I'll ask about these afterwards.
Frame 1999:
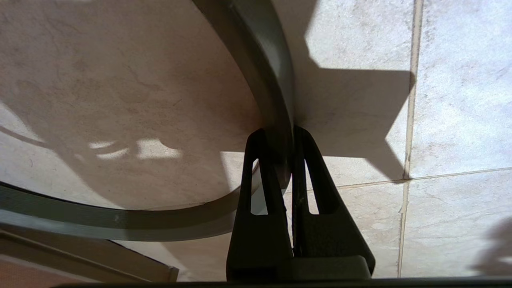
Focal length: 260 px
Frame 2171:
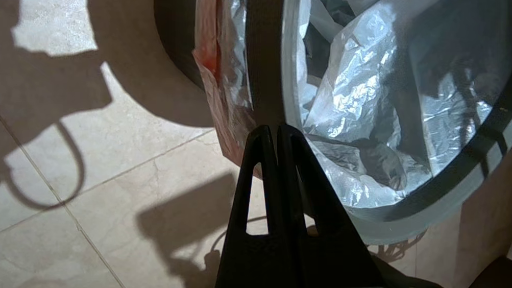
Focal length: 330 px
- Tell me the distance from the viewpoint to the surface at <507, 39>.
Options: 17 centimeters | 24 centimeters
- 24 centimeters
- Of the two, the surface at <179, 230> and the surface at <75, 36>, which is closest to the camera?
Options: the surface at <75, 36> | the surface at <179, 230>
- the surface at <75, 36>
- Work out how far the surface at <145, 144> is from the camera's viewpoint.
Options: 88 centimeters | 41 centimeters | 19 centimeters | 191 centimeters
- 41 centimeters
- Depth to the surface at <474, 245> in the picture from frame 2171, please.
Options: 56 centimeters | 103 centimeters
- 103 centimeters
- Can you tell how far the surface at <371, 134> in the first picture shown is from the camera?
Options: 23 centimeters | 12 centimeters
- 12 centimeters
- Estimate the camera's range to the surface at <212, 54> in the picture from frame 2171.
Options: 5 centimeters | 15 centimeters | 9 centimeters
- 15 centimeters
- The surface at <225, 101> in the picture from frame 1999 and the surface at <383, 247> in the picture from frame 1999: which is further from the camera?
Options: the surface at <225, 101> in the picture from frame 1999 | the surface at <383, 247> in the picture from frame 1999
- the surface at <383, 247> in the picture from frame 1999
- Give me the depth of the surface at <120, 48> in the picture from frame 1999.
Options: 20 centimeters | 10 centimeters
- 10 centimeters
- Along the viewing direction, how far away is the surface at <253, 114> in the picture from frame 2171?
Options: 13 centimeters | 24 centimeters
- 13 centimeters
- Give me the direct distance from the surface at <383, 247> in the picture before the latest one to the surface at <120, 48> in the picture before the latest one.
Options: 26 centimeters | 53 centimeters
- 26 centimeters
